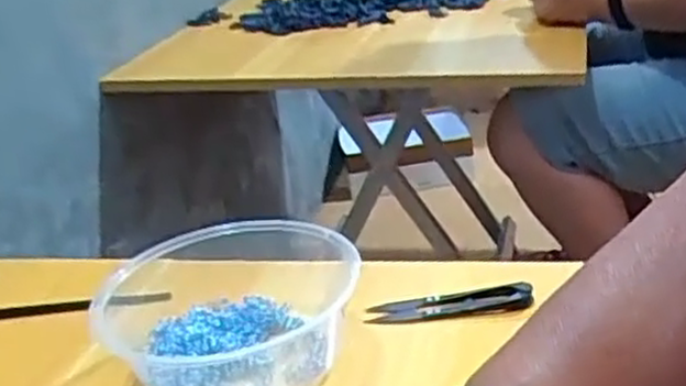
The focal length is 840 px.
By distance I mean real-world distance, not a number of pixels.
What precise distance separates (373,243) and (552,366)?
1.35 m

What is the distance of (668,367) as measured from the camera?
27.6cm

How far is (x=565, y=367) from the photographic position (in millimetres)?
282

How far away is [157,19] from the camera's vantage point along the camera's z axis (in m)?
1.32

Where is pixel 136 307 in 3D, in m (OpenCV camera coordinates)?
(-0.135, 0.077, 0.582)

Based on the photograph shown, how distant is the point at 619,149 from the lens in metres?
1.02

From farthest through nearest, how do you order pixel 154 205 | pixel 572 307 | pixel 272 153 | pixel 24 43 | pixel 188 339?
pixel 272 153
pixel 154 205
pixel 24 43
pixel 188 339
pixel 572 307

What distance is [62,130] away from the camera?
3.428 feet

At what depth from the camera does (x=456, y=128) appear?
6.748 ft

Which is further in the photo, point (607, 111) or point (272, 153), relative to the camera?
point (272, 153)

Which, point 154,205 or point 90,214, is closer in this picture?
point 90,214

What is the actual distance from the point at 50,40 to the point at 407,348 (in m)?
0.70

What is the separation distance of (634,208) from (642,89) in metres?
0.15

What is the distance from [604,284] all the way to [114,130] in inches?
36.46

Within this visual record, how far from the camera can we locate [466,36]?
43.54 inches

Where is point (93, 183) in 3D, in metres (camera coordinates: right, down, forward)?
(-0.302, -0.010, 1.095)

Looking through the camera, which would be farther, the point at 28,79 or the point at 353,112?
the point at 353,112

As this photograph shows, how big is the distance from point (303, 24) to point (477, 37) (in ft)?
0.87

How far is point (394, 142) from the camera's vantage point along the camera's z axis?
138.4 cm

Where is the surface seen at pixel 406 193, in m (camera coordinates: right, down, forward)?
(0.097, 0.000, 1.269)

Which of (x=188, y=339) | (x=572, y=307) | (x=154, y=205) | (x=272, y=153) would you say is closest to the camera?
(x=572, y=307)

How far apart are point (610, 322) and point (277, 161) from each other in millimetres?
1421

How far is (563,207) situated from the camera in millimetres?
1070
